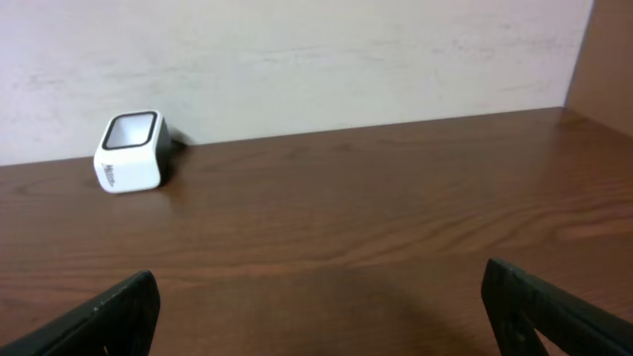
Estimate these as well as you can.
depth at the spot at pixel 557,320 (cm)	6.7
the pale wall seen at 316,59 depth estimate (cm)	54.5
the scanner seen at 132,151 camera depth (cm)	45.0
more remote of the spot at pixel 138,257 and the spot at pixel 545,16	spot at pixel 545,16
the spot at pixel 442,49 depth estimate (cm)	55.3
